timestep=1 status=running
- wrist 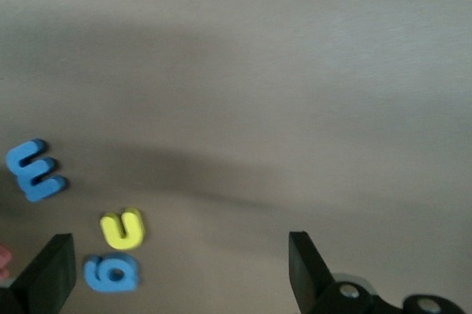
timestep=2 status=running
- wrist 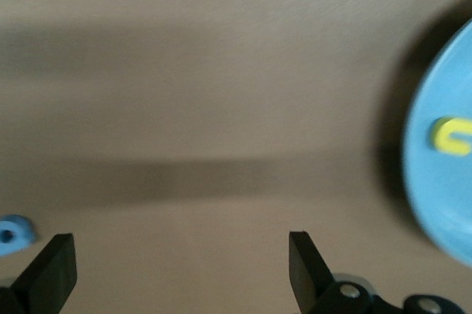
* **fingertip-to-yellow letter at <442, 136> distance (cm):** 18
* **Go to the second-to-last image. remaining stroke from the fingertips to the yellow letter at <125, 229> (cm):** 7
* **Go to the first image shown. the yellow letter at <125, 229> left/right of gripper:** left
